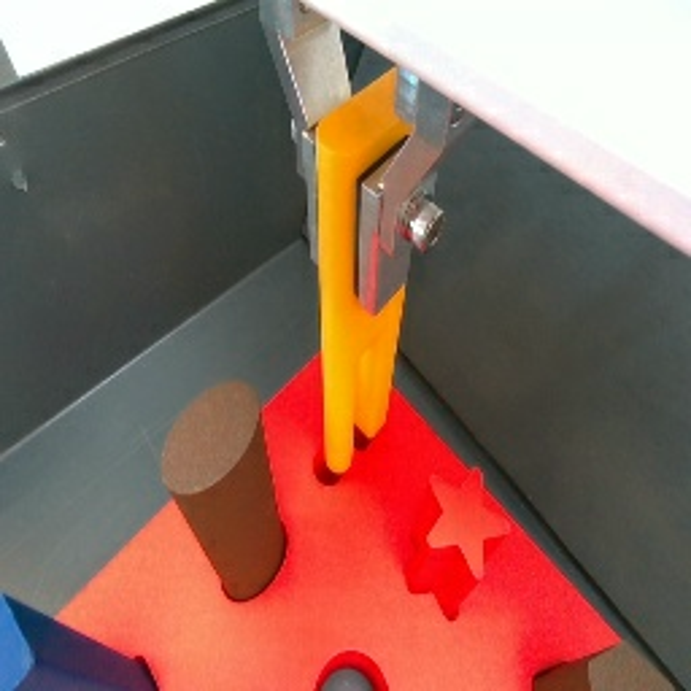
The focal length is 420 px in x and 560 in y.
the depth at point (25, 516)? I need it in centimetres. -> The camera is 26.7cm from point (25, 516).
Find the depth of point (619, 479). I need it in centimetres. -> About 24.4cm.
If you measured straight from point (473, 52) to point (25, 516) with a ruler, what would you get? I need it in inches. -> Just about 12.6in.
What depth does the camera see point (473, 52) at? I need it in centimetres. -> I'd say 7.1cm.
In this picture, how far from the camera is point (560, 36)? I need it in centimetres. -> Somewhere near 6.6cm.
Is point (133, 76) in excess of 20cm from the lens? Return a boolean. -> True
